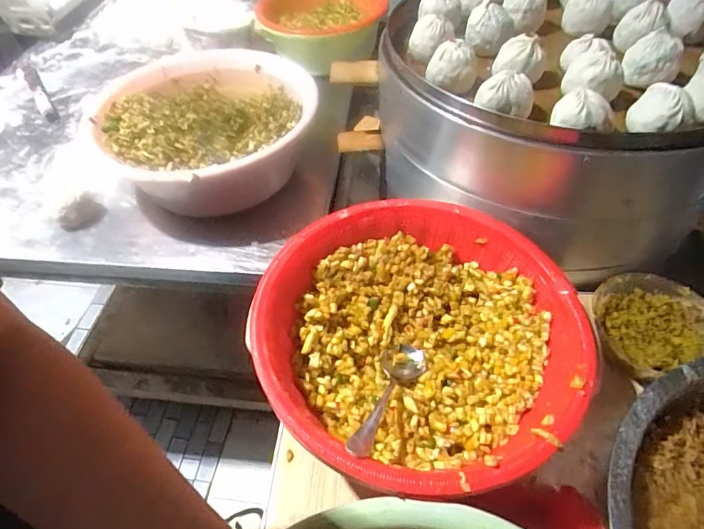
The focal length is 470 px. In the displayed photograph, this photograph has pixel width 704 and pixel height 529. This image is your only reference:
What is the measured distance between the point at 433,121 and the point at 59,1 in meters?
1.120

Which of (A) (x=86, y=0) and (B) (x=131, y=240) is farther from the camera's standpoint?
(A) (x=86, y=0)

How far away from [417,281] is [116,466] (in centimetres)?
37.8

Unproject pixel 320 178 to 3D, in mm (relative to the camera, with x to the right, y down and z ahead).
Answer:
(-67, -179, 973)

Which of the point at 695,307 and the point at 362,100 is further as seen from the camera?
the point at 362,100

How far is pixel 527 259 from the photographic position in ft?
1.743

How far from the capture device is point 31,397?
0.818ft

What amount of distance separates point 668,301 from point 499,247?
0.228 meters

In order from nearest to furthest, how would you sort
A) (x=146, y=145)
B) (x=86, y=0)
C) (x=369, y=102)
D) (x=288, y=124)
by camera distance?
(x=146, y=145) → (x=288, y=124) → (x=369, y=102) → (x=86, y=0)

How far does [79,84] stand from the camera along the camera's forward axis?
1016 mm

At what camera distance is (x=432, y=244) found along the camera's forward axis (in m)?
0.580

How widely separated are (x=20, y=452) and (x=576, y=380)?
40.7 centimetres

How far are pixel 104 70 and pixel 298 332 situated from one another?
0.889 m

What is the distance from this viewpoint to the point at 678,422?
422 millimetres

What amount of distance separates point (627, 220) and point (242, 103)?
634 millimetres

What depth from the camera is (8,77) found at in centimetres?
101.4

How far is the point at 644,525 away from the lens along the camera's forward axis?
375mm

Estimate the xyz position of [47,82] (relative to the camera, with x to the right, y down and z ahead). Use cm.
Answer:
(-65.7, -39.1, 100.7)

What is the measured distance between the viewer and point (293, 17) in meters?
1.020

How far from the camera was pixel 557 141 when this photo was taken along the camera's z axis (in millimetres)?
488

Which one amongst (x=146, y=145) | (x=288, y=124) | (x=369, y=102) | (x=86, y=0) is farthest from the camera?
(x=86, y=0)

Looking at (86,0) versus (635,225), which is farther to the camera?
(86,0)

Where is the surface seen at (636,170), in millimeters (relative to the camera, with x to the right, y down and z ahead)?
(304, -100, 495)
